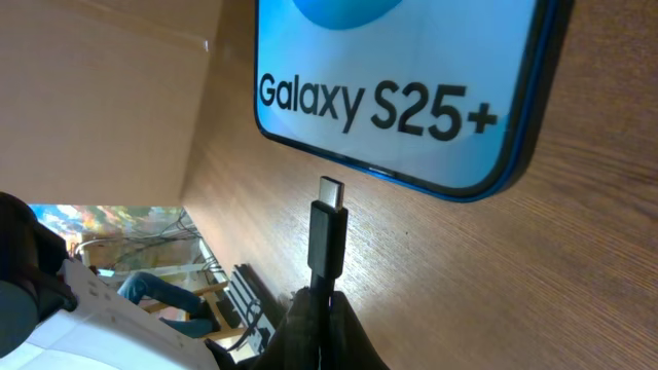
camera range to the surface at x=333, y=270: 9.0cm.
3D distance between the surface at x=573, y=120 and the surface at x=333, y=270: 24.6cm.
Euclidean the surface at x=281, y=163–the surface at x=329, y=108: 44.7cm.
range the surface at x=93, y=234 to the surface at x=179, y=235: 49.9cm.
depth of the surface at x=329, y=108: 7.4cm.
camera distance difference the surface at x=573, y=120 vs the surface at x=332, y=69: 17.2cm.
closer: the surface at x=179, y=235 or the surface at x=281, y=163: The surface at x=281, y=163.
